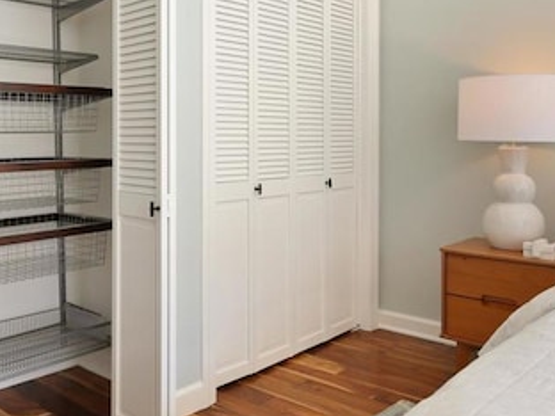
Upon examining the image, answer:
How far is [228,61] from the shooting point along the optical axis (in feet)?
9.41

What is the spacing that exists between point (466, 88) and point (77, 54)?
186cm

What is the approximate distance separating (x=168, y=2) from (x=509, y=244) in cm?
196

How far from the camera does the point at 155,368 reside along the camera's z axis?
229 centimetres

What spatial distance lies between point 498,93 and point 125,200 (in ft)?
5.69

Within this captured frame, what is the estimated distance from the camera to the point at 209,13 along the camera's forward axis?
263cm

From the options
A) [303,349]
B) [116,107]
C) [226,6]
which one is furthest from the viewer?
[303,349]

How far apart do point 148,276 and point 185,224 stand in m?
0.39

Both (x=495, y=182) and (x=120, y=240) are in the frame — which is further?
(x=495, y=182)

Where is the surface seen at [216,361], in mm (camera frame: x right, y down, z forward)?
(-291, 697, 2931)

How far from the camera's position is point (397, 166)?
150 inches

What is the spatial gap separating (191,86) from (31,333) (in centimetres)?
146

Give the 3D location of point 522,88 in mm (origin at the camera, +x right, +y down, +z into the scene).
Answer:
(1069, -538, 2841)

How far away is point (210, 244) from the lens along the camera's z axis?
2.81 metres

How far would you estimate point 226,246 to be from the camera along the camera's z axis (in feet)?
9.74

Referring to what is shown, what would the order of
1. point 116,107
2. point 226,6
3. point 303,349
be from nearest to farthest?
point 116,107 → point 226,6 → point 303,349

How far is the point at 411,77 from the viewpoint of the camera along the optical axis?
3.68 meters

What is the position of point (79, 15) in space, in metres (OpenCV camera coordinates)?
(-1.02, -0.99, 3.03)

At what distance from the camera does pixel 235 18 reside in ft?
9.48

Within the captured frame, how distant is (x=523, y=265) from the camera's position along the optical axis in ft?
9.65

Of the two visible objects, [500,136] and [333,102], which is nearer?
[500,136]

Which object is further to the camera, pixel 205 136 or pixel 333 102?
pixel 333 102

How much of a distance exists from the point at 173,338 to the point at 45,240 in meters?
0.97
